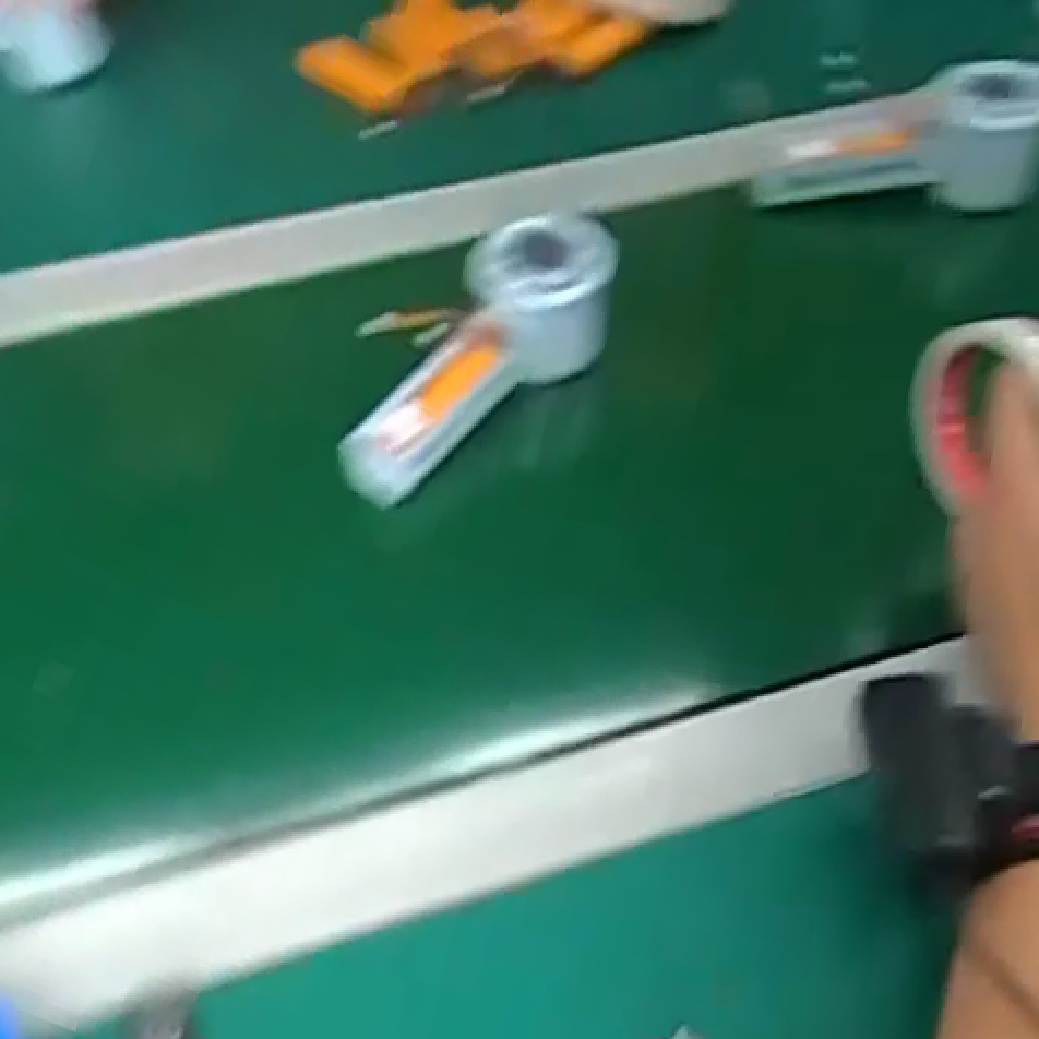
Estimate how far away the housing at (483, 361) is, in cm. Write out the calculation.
Opposite edges: (582, 213), (383, 509)
Physical span ≈ 16.7 cm
Apparent span = √((582 - 383)² + (509 - 213)²) = 357 px
Focal length ≈ 1240 px
Distance = focal length × physical span / apparent span = 1240 × 16.7 / 357 = 58.0 cm
